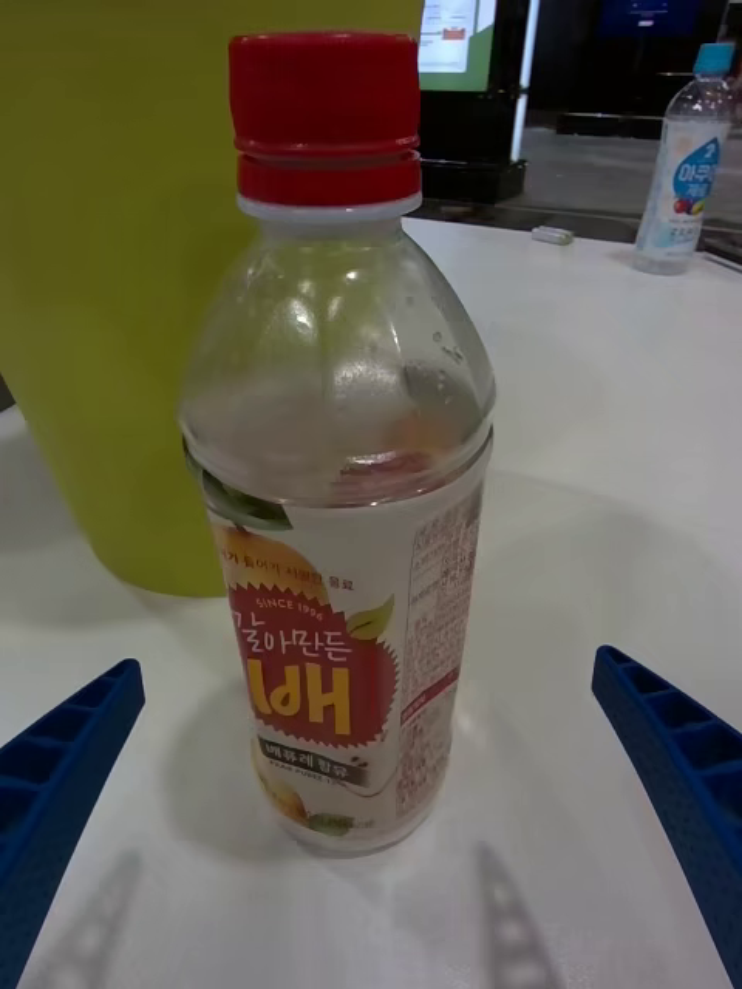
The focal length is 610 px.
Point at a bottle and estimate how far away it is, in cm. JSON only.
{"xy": [336, 421], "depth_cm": 10.6}
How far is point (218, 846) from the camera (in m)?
0.197
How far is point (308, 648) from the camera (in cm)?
14.0
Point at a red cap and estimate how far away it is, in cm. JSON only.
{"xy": [297, 118], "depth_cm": 8.9}
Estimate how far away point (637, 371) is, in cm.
48.3
